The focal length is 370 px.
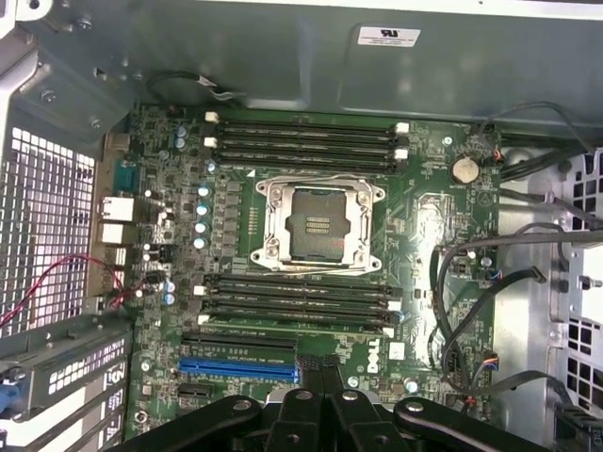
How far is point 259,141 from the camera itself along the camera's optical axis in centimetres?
30.2

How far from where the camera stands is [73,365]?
0.222m

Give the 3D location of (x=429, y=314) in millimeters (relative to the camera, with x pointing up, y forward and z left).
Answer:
(-66, 293, -102)

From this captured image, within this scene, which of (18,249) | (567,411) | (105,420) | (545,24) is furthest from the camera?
(105,420)

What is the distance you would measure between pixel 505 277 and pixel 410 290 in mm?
74

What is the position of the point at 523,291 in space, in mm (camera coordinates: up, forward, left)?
(-51, 309, -187)

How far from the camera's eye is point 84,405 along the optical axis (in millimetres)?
240

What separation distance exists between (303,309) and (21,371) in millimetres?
181

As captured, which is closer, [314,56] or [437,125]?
[314,56]

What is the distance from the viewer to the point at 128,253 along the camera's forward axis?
293 mm

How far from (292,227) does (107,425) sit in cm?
20.2

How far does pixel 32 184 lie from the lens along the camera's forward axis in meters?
0.209

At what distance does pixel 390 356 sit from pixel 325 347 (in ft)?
0.170

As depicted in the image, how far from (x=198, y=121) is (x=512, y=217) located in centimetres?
27.5

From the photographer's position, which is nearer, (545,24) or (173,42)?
(545,24)

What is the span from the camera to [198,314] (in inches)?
11.76

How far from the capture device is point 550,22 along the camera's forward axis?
16.1cm

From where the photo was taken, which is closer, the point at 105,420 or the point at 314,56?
the point at 314,56

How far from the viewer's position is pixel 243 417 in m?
0.095

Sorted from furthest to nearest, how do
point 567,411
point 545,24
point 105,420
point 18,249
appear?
1. point 105,420
2. point 567,411
3. point 18,249
4. point 545,24

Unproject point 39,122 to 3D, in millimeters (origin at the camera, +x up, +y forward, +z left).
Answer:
(60, 206, 147)

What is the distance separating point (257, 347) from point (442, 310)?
14.7 cm

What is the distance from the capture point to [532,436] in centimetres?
29.7
